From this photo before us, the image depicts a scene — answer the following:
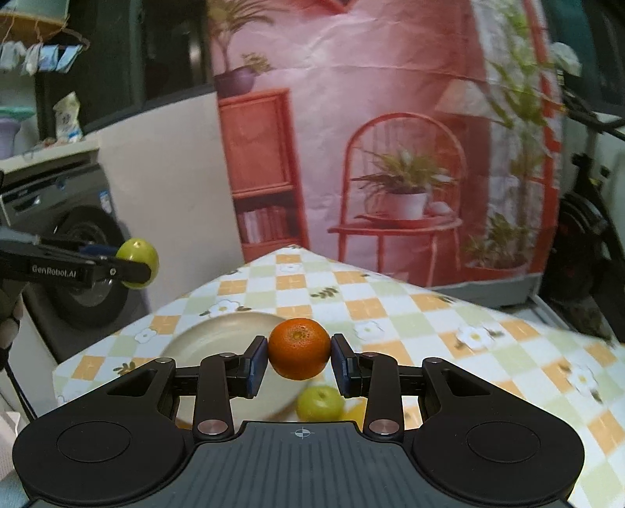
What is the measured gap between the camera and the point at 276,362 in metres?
0.134

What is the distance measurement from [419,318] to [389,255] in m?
0.550

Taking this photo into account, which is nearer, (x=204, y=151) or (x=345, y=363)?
(x=345, y=363)

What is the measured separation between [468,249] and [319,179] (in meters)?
0.583

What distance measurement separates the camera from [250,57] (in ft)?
2.112

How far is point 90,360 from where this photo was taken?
0.367m

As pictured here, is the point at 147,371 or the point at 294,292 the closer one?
the point at 147,371

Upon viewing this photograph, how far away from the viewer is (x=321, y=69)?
2.185 ft

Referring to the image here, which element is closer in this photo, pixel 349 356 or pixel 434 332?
pixel 349 356

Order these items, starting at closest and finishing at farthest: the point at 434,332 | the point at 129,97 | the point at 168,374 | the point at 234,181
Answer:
1. the point at 168,374
2. the point at 434,332
3. the point at 234,181
4. the point at 129,97

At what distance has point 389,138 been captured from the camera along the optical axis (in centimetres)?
75.5

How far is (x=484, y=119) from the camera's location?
0.704 m

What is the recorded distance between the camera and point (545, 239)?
0.870 metres

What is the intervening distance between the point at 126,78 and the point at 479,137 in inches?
59.57

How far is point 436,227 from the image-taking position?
87.8cm

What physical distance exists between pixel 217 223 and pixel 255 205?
0.393 metres

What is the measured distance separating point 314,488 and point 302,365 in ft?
0.296

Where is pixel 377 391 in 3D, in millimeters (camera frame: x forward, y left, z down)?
(74, -22, 33)

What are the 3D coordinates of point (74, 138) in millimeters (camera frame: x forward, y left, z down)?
(892, 987, -590)

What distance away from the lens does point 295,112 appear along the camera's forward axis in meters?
0.723

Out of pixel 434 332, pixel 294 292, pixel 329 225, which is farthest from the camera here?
pixel 329 225

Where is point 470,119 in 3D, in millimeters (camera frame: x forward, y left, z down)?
(709, -541, -484)

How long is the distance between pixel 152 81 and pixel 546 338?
1.620m
